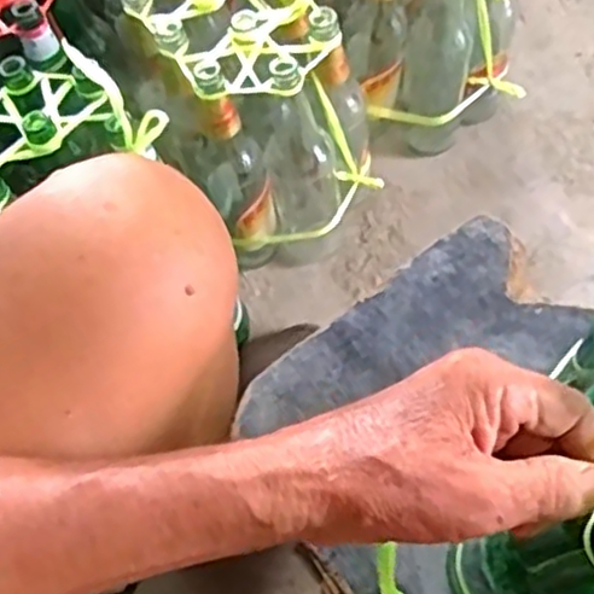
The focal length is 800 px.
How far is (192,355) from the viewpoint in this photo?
0.34 m

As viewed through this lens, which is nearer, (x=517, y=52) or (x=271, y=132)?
(x=271, y=132)

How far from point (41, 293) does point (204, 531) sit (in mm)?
111

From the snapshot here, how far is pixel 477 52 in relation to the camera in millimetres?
922

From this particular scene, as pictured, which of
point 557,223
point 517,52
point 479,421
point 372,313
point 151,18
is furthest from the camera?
point 517,52

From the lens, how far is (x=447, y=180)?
38.01 inches

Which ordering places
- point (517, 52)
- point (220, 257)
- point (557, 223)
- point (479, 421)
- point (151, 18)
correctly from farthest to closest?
point (517, 52), point (557, 223), point (151, 18), point (220, 257), point (479, 421)

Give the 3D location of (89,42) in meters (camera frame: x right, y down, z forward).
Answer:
(-0.225, -0.275, 0.867)

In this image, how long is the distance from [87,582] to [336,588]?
297mm

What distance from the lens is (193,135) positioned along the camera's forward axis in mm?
806

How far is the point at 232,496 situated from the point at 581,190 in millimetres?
789

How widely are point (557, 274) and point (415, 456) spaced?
0.67 meters

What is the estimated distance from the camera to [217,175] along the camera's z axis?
82.6 centimetres

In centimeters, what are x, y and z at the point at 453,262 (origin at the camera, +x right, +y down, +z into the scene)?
(12.6, -2.7, 64.9)

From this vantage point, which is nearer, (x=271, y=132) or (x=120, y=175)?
(x=120, y=175)

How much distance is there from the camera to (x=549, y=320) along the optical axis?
626mm

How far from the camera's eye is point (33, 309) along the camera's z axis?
0.31 m

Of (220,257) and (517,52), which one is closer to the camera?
(220,257)

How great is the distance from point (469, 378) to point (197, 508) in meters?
0.12

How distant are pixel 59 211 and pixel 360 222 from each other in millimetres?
650

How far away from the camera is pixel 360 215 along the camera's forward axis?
0.95 m

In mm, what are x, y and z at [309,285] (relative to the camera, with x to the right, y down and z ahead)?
(14, -13, 917)

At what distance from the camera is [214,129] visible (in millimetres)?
736
